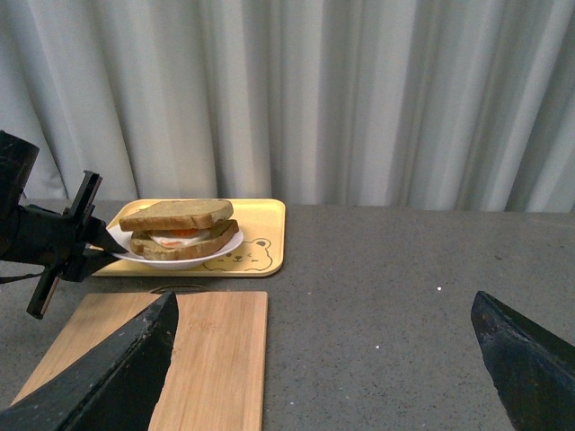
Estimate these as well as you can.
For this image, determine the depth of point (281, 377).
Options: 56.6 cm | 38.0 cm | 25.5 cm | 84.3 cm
38.0 cm
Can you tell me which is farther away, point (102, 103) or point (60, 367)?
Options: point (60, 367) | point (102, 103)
point (102, 103)
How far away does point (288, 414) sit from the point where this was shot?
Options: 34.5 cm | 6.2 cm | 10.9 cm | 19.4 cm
34.5 cm
